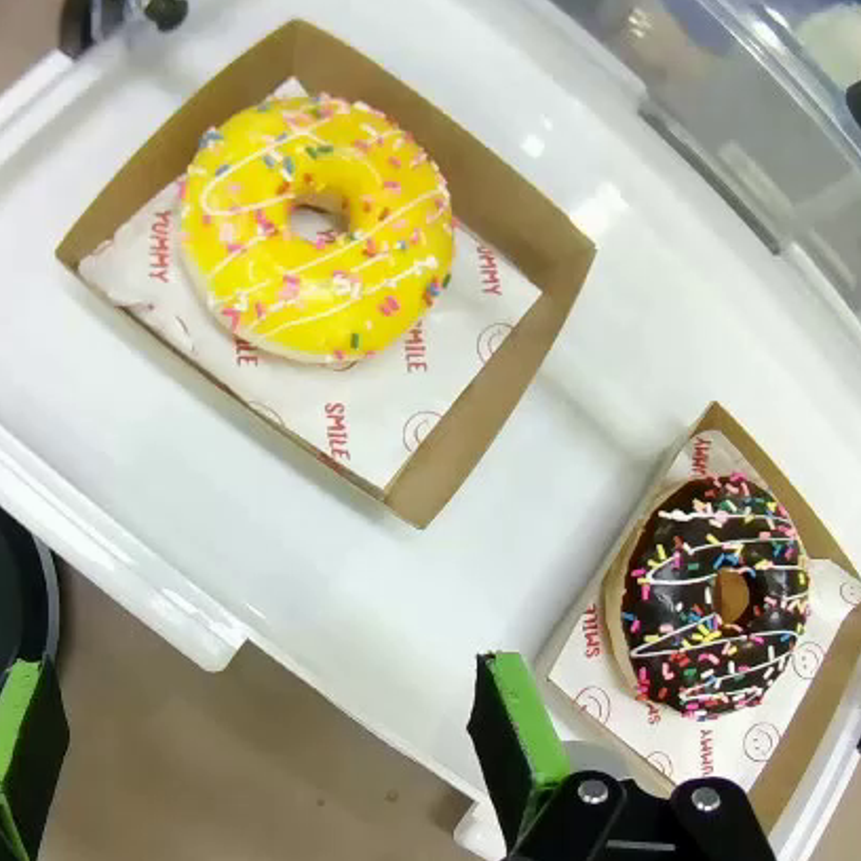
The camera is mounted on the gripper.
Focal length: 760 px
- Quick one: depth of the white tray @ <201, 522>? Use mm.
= 247
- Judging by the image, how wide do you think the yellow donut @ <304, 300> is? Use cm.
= 8.8
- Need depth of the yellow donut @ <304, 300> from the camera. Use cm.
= 23.1
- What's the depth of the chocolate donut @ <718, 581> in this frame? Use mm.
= 254
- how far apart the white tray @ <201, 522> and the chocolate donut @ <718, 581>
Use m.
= 0.189
